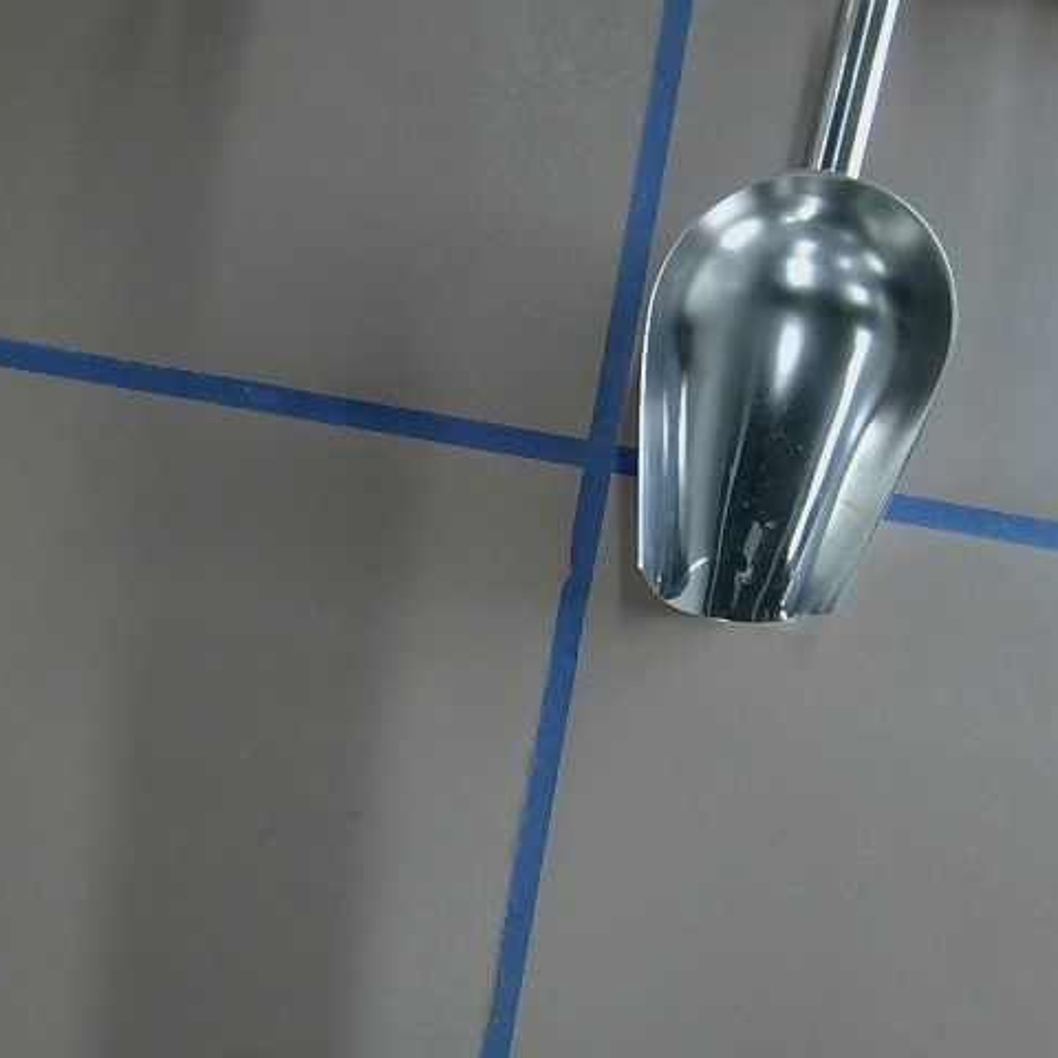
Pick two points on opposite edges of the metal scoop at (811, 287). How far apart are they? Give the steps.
Physical size ≈ 17.7 cm
Opposite edges: (702, 614), (879, 85)
Apparent size = √((879 − 702)² + (614 − 85)²) = 558 px
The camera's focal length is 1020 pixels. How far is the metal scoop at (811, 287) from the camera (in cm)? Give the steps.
Distance = focal length × physical size / apparent size = 1020 × 17.7 / 558 = 32.4 cm
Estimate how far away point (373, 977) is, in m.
0.356
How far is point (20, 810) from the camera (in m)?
0.354
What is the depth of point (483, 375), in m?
0.360
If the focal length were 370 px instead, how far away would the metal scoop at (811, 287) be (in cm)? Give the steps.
Distance = focal length × physical size / apparent size = 370 × 17.7 / 558 = 11.7 cm
